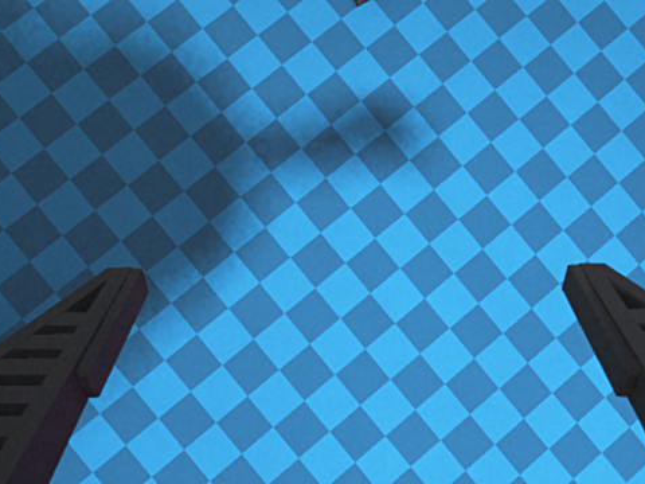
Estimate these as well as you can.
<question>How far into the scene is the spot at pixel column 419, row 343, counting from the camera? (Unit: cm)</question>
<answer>21.7 centimetres</answer>
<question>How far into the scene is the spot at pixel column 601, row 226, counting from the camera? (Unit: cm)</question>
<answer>22.3 centimetres</answer>
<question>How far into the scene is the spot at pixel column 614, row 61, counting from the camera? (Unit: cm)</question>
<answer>22.7 centimetres</answer>
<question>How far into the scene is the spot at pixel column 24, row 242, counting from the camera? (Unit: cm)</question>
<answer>21.2 centimetres</answer>
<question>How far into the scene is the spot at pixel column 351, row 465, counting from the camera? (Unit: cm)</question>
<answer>21.3 centimetres</answer>
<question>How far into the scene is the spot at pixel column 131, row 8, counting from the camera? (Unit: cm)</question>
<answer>22.0 centimetres</answer>
